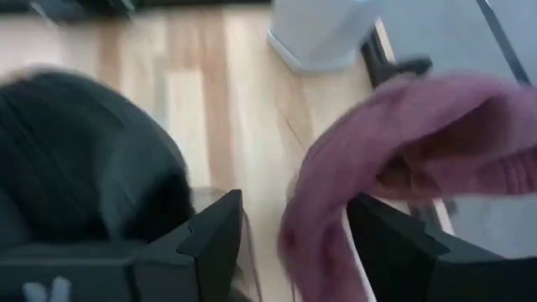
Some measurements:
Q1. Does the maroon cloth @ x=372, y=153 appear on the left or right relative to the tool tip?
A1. right

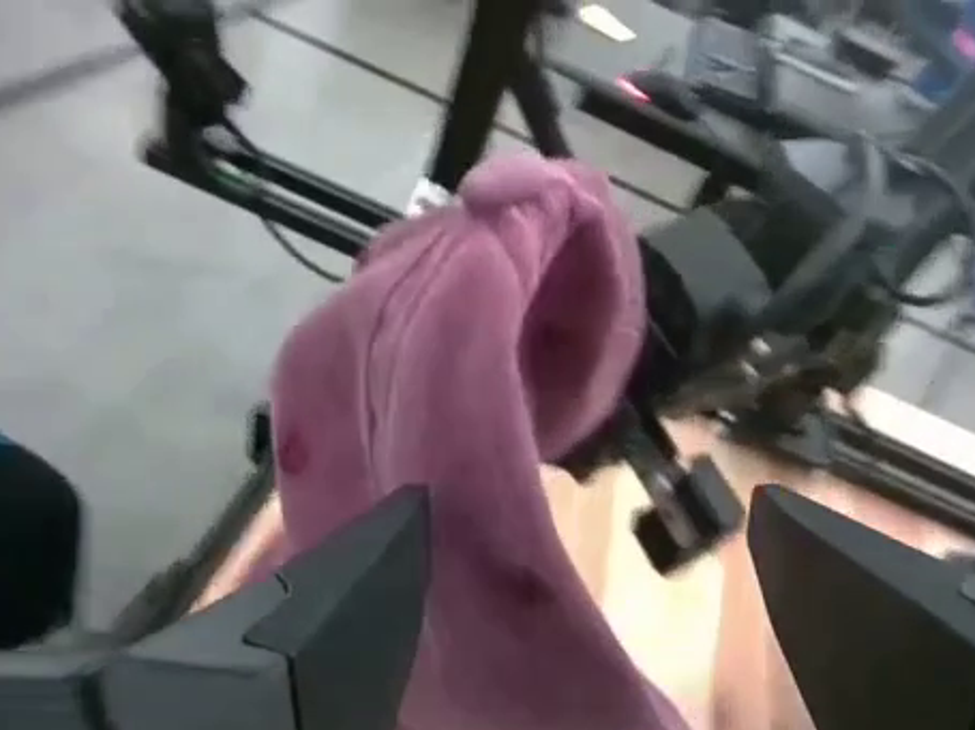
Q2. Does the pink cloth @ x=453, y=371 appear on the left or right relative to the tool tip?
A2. left

